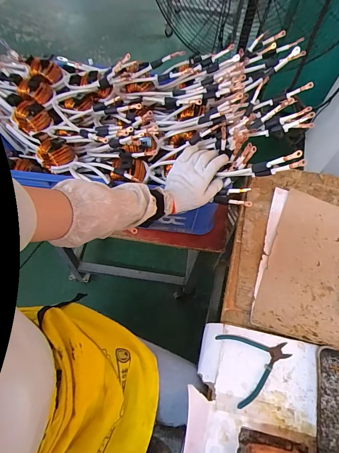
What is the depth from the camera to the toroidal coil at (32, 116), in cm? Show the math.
Opposite edges: (21, 101), (41, 131)
Actual size across the view ~ 8.6 cm
Size in the image = sqrt((41 - 21)**2 + (131 - 101)**2) = 36 px
Focal length ~ 280 px
Depth = focal length * actual size / size in the image = 280 * 8.6 / 36 = 66.9 cm
